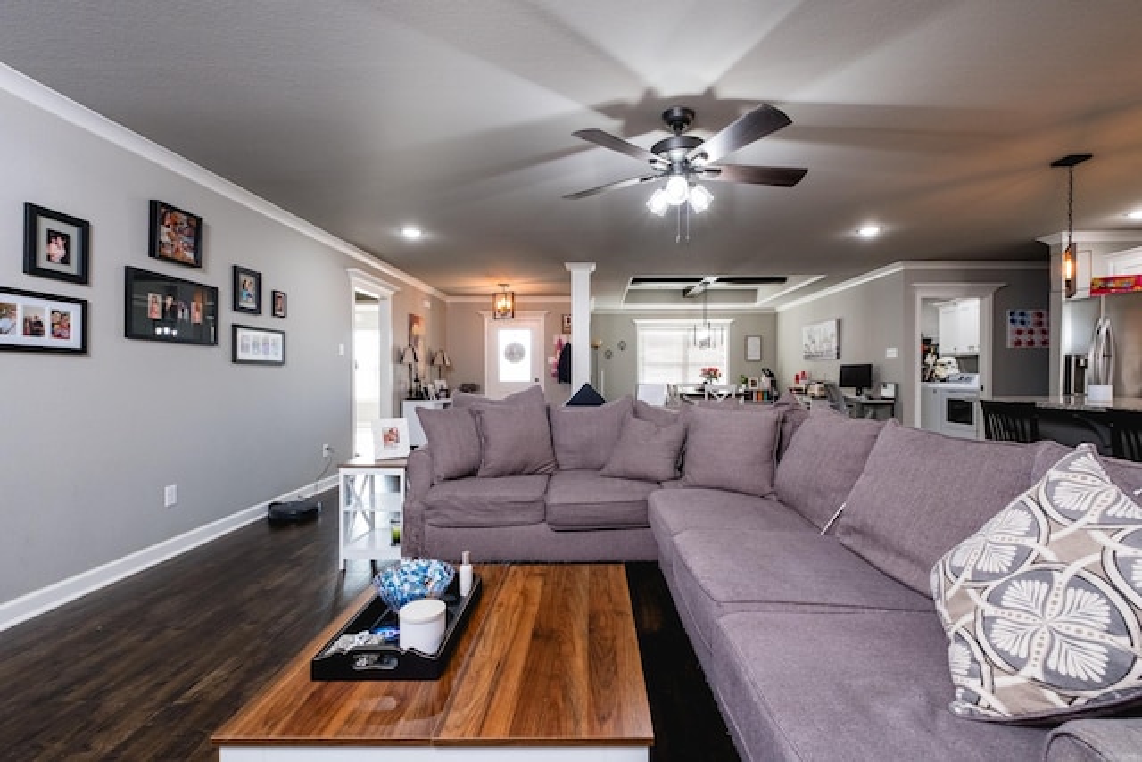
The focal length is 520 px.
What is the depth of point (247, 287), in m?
3.88
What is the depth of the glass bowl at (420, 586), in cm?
149.0
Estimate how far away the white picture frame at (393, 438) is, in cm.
305.1
